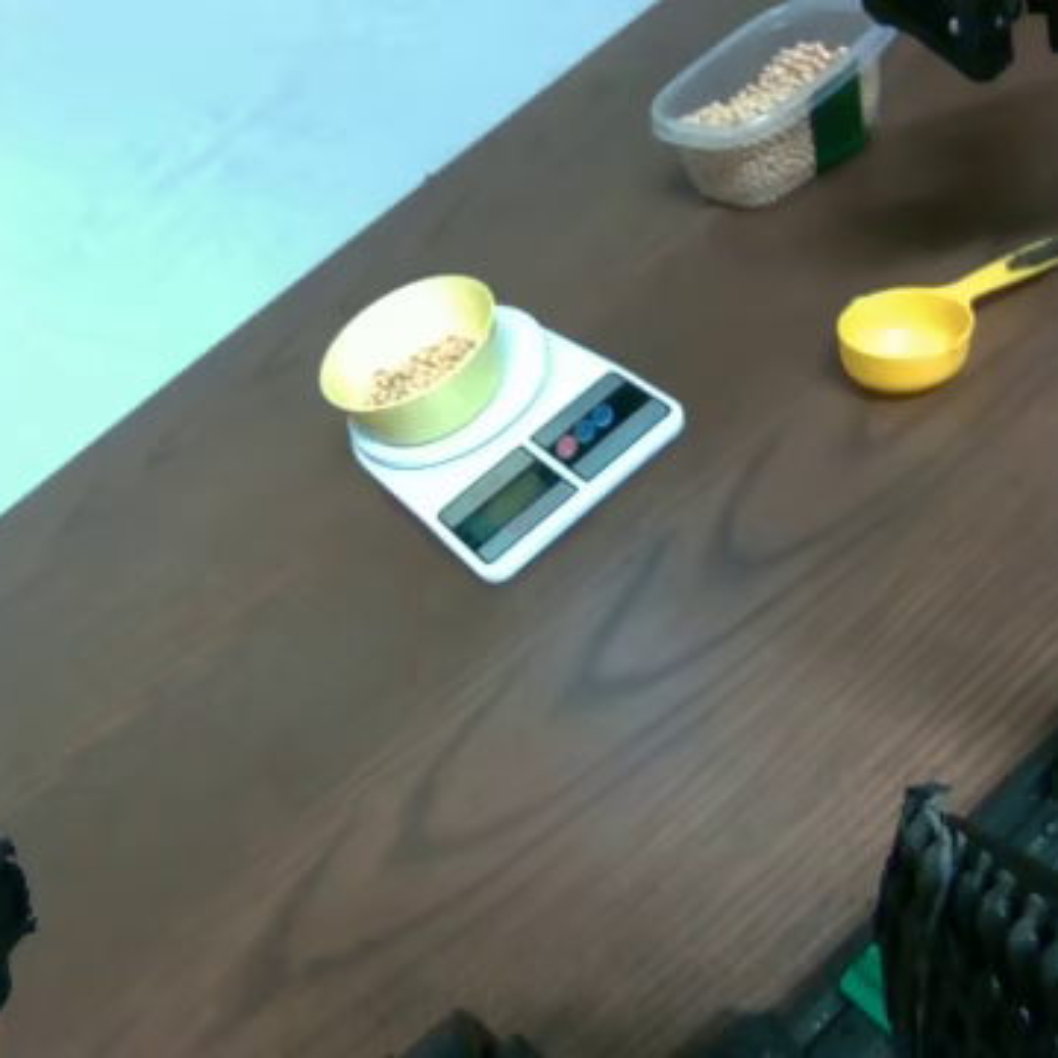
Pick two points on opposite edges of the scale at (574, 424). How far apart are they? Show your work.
Actual size: about 15.3 cm
Edges: (415, 514), (600, 355)
Size in the image = sqrt((600 - 415)^2 + (514 - 355)^2) = 244 px
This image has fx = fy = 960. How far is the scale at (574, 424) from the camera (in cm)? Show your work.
Distance = focal length * actual size / size in the image = 960 * 15.3 / 244 = 60.2 cm
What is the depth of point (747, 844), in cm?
38.7
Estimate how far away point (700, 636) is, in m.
0.460
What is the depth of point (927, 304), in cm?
50.0
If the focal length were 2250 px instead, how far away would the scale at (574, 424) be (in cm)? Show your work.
Distance = focal length * actual size / size in the image = 2250 * 15.3 / 244 = 141.1 cm
